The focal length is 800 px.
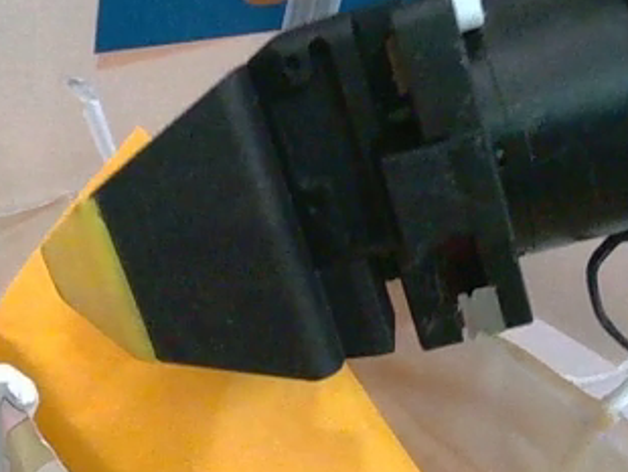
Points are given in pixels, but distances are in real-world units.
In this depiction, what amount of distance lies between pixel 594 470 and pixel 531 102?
107mm

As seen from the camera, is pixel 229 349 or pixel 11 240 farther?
pixel 11 240

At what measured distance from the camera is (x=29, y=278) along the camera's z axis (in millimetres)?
190

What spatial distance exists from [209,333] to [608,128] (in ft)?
0.27

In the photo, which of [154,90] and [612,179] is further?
[154,90]

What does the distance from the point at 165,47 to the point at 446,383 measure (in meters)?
0.61

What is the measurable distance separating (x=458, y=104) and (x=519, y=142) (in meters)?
0.03

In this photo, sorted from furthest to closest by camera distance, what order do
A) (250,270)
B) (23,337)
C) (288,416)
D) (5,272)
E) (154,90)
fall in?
(154,90) > (5,272) > (288,416) > (23,337) > (250,270)

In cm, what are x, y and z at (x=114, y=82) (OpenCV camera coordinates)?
(-18.8, -14.4, 74.5)

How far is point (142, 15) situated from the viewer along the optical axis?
2.399 feet

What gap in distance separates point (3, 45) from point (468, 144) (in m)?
0.59

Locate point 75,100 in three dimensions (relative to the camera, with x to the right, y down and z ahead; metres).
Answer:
(-0.217, -0.123, 0.719)

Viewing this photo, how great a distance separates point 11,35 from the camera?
25.05 inches

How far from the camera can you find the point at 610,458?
0.20 m

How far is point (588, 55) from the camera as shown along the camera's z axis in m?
0.15

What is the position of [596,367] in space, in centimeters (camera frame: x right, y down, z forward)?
(24.5, 11.5, 69.8)

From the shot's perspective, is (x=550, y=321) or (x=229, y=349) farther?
(x=550, y=321)

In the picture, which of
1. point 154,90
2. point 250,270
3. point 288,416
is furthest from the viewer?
point 154,90

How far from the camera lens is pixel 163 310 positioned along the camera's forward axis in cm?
15.2

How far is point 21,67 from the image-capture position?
658 mm

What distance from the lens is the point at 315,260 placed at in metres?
0.15

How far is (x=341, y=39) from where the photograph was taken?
0.446ft
